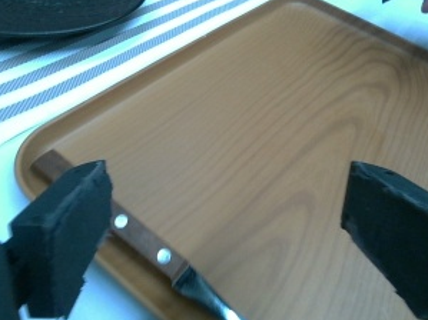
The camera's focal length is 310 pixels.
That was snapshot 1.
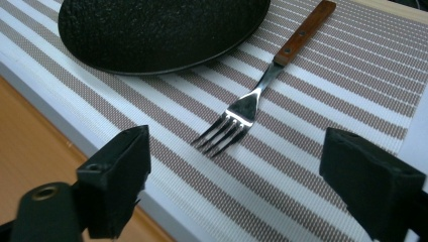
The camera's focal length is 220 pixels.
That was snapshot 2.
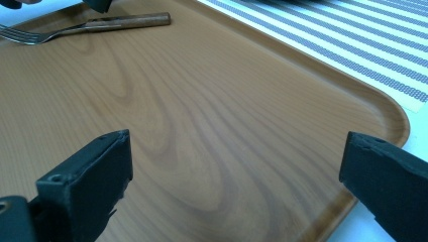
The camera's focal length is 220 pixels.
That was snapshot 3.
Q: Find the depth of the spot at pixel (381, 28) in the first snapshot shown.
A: 14.2 in
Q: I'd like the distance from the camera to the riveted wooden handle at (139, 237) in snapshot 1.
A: 5.7 in
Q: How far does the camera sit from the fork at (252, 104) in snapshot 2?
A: 7.0 in
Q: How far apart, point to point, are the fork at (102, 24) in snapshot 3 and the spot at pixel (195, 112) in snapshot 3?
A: 7.3 in
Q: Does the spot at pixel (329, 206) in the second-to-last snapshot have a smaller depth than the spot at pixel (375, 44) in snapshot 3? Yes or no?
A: yes
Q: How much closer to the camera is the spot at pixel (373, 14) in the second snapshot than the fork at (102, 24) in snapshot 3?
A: 1.7 in
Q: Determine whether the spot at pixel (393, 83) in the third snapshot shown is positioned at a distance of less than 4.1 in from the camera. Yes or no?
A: no
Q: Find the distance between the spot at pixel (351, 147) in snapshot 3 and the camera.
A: 3.2 in
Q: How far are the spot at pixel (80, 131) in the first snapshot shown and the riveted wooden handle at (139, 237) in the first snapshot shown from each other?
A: 3.4 in
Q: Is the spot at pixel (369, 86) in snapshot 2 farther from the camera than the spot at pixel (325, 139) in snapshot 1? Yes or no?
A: no
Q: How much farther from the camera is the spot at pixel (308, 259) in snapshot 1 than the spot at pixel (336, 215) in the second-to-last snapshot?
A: 1.3 in
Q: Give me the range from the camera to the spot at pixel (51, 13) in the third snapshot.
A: 11.2 in
